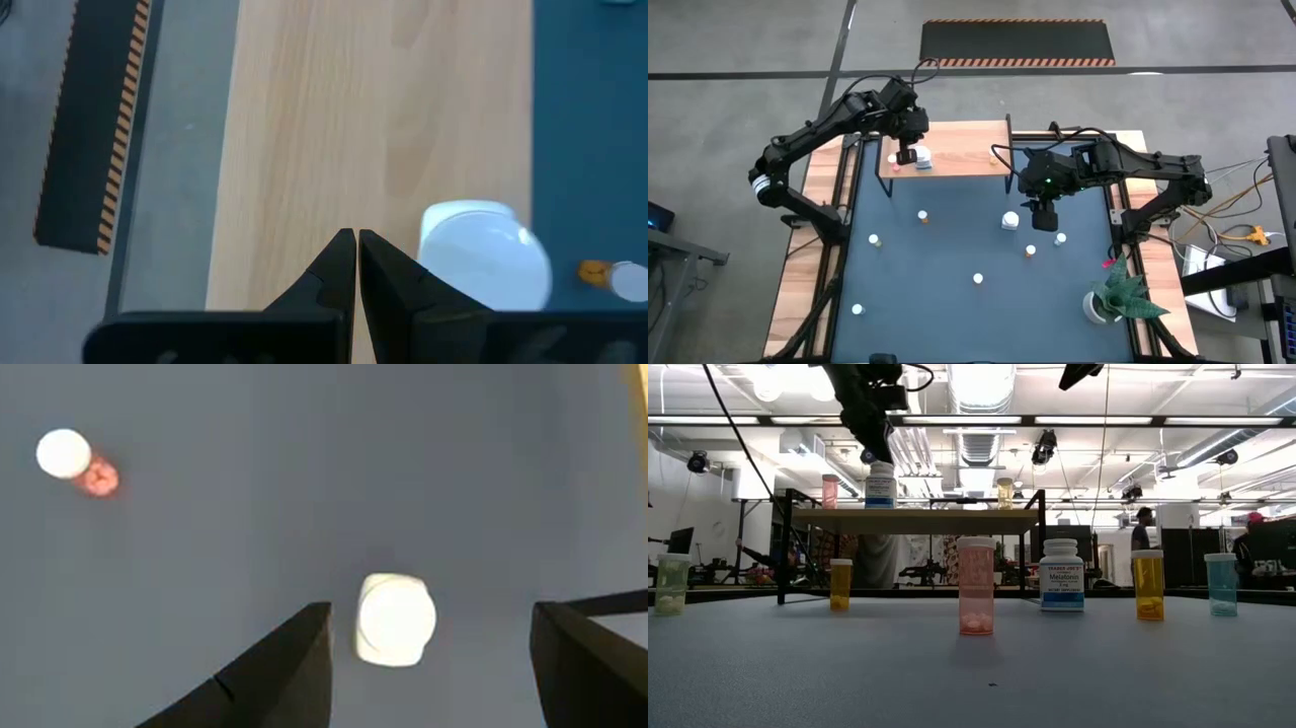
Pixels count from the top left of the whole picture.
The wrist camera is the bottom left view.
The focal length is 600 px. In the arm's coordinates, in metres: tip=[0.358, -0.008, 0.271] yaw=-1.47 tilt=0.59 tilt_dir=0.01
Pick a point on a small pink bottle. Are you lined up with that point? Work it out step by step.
Small pink bottle: at (73, 459)
Going straight down, the gripper lands at: (387, 657)
Offset right in the picture ≈ -0.171 m
Offset up in the picture ≈ 0.104 m
Picture right, in the arm's axes = (cos(yaw), sin(yaw)) = (cos(-1.47), sin(-1.47)) = (0.101, -0.995)
Picture up, in the arm's axes = (-sin(yaw), cos(yaw)) = (0.995, 0.101)
Move = offset right × picture right + offset up × picture up = -0.171 × (0.101, -0.995) + 0.104 × (0.995, 0.101) = (0.086, 0.181) m
New position = tip + move = (0.358, -0.008) + (0.086, 0.181) = (0.444, 0.173) m
Distance to move = √(0.086² + 0.181²) = 0.200 m
Lined up (within 0.02 m)? 0.200 ≥ 0.02, so no
